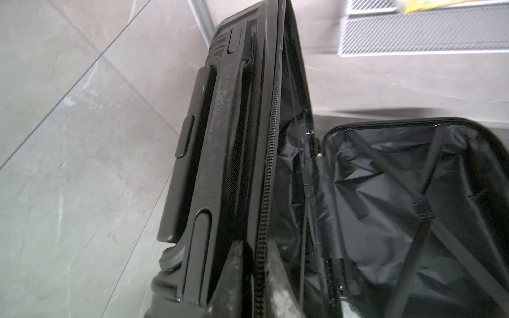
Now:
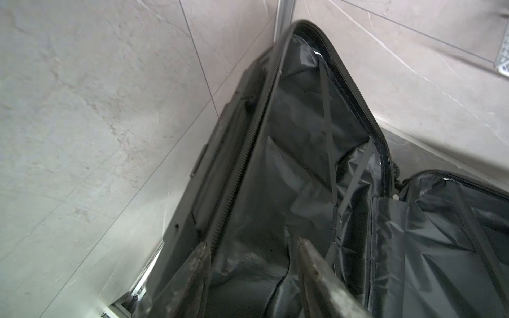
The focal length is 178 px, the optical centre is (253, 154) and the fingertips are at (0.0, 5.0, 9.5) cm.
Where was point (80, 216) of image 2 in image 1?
[111, 238]
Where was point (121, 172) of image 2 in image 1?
[131, 205]
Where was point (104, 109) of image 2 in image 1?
[113, 165]
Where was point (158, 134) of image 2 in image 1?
[151, 175]
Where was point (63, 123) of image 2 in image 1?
[92, 177]
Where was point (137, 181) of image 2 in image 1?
[144, 211]
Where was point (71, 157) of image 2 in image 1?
[99, 196]
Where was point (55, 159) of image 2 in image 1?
[91, 199]
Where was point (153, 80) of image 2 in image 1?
[138, 141]
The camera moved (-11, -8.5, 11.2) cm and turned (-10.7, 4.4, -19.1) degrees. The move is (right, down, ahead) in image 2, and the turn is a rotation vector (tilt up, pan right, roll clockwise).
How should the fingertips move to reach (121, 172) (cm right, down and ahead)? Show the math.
Match in image 1: (131, 205)
Lens distortion: small, but non-square pixels can throw off triangulation
Depth by eye ≈ 24.6 cm
Right of the camera = (x - centre x) * depth / focal length = (121 - 253) * 24.6 / 178 = -18.2 cm
Down from the camera = (y - centre y) * depth / focal length = (172 - 154) * 24.6 / 178 = 2.5 cm
Offset = (right, down, depth) - fingertips = (-18.2, 2.5, 24.6) - (0.0, 5.0, 9.5) = (-18.2, -2.5, 15.1) cm
Between the fingers? no
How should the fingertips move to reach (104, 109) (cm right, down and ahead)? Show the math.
Match in image 1: (113, 165)
Lens distortion: small, but non-square pixels can throw off triangulation
Depth by eye ≈ 18.6 cm
Right of the camera ≈ -15.6 cm
Down from the camera ≈ -4.4 cm
Offset = (right, down, depth) - fingertips = (-15.6, -4.4, 18.6) - (0.0, 5.0, 9.5) = (-15.6, -9.4, 9.1) cm
Between the fingers? no
